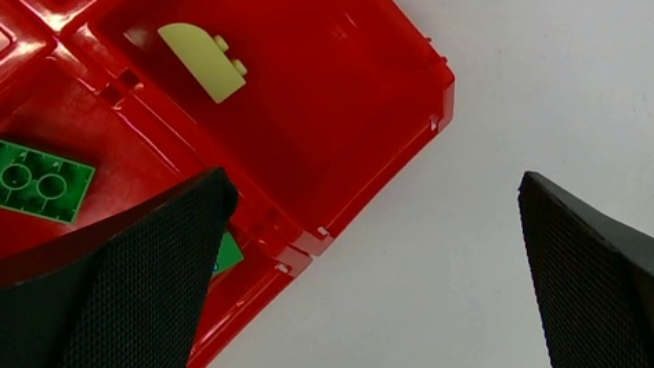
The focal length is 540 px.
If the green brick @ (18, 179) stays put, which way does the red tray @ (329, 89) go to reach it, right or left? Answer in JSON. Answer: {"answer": "left"}
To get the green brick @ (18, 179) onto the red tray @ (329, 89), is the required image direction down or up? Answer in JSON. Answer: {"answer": "up"}
